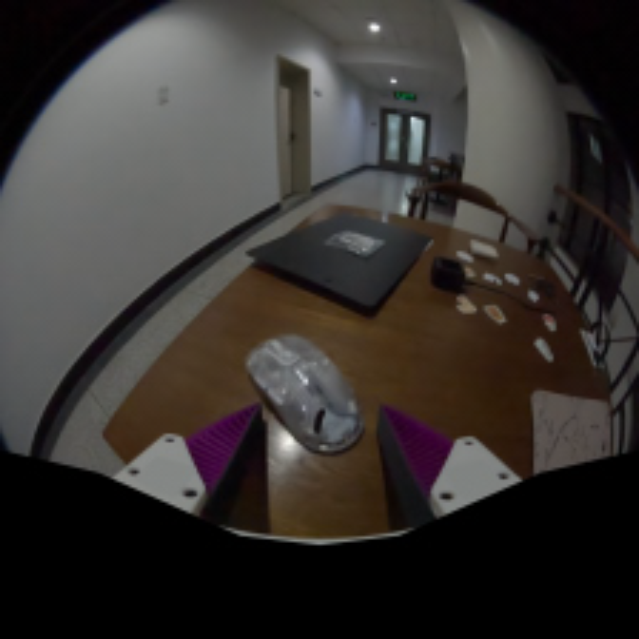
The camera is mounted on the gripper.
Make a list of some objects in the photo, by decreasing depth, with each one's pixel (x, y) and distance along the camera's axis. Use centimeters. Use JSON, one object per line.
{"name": "glass double door", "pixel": [403, 146], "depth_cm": 521.2}
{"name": "wooden chair", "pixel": [474, 195], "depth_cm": 99.7}
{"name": "black laptop", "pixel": [352, 261], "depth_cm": 38.2}
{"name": "black power adapter", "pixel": [446, 275], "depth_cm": 33.7}
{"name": "small paper sticker", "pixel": [463, 303], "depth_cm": 32.2}
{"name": "small paper sticker", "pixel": [494, 312], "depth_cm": 30.9}
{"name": "transparent computer mouse", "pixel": [300, 383], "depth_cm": 19.3}

